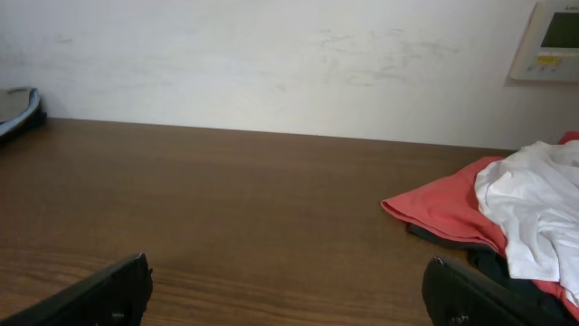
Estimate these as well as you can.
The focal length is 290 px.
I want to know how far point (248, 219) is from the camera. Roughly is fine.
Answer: The camera is 39 centimeters from point (248, 219).
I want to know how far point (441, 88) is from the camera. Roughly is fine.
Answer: The camera is 56 centimeters from point (441, 88).
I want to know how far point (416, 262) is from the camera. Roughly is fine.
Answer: The camera is 33 centimeters from point (416, 262).
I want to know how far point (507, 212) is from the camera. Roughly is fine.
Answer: The camera is 37 centimeters from point (507, 212).
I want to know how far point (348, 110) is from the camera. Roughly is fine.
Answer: The camera is 60 centimeters from point (348, 110).
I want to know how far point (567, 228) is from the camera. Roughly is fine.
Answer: The camera is 34 centimeters from point (567, 228).
